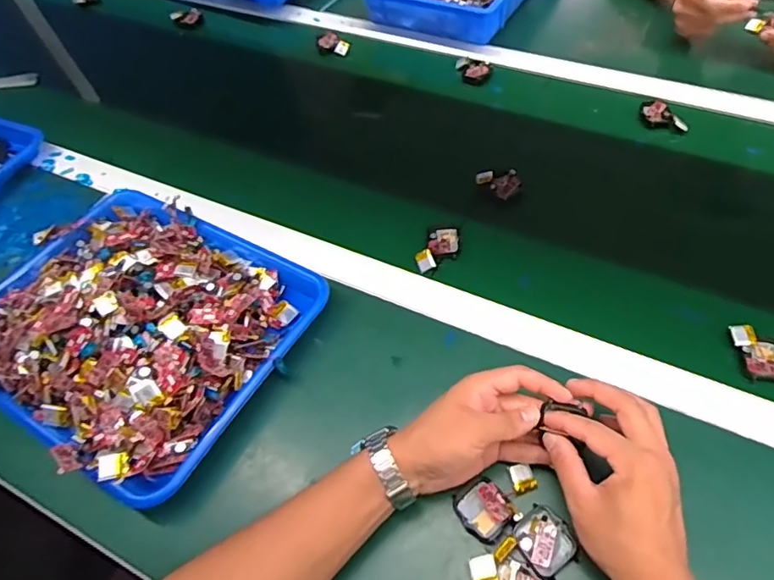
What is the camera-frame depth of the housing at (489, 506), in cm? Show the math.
Opposite edges: (458, 490), (502, 533)
Real span parallel to the image plane ≈ 4.9 cm
Span in the image = sqrt((502 - 458)^2 + (533 - 490)^2) = 62 px
Focal length ≈ 530 px
Distance from the camera = focal length * real span / span in the image = 530 * 4.9 / 62 = 41.9 cm
